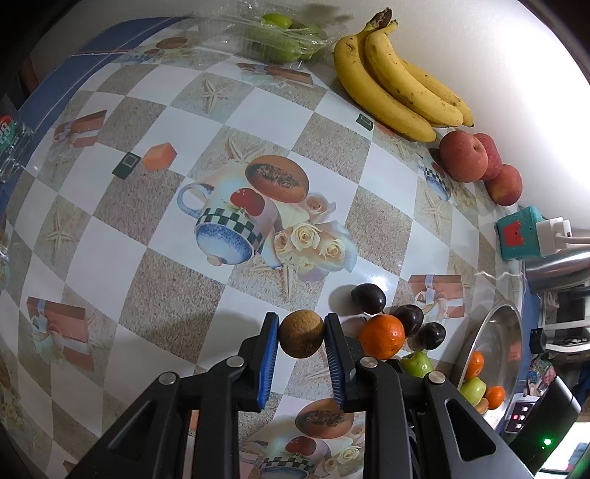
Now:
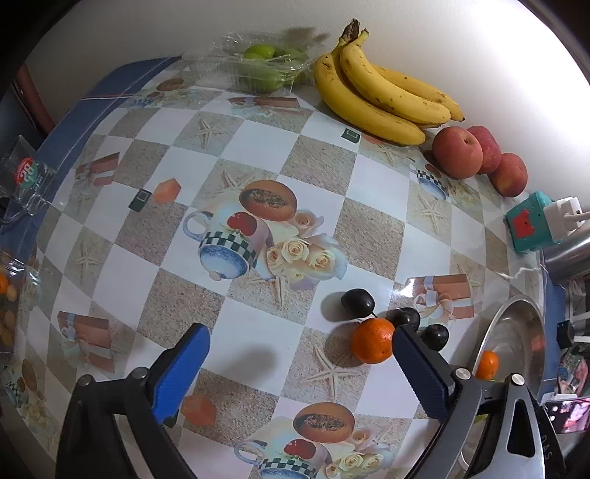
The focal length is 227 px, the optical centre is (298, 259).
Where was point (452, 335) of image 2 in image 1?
[446, 334]
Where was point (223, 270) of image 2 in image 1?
[223, 254]
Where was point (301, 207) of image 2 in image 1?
[313, 191]
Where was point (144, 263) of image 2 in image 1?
[128, 241]
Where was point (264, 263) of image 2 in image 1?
[272, 249]
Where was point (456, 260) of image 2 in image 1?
[453, 261]
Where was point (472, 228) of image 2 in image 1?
[469, 231]
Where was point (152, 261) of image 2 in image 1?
[138, 238]
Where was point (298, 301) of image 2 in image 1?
[306, 293]
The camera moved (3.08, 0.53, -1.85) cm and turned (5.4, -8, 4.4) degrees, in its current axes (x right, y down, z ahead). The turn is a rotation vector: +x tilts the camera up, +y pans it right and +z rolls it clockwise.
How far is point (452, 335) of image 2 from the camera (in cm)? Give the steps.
Match in image 1: (446, 334)
Lens distortion: too large to triangulate
Estimated depth ≈ 18.2 cm
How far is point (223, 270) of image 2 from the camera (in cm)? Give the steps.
Match in image 1: (223, 254)
Lens distortion: small
With the camera's turn undone = (223, 254) rotated by (-5.4, 8, -4.4) degrees = (257, 280)
Shift in x = 257 - 223 = 34 px
Pixels from centre = 257 - 298 = -41 px
Depth = (focal length * move right - pixels from centre * move ahead) / shift = (227 * 3.08 - (-41) * (-1.85)) / 34 = (699.16 - 75.85) / 34 = 623.31 / 34 = 18.3 cm
